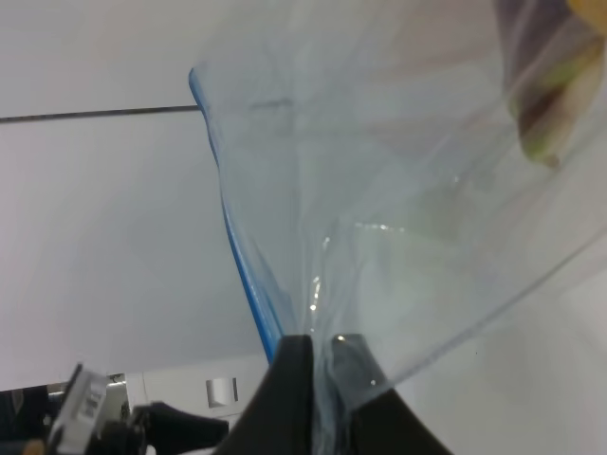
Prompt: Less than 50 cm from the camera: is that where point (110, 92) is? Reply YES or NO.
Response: NO.

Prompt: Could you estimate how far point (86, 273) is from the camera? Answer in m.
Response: Approx. 0.806 m.

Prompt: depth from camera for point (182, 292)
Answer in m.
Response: Approx. 0.857 m.

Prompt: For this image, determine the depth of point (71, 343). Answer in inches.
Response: Approx. 33.9 in.

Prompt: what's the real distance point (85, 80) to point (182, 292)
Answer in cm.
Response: Approx. 32.7 cm.

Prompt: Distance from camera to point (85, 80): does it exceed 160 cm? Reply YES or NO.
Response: NO.

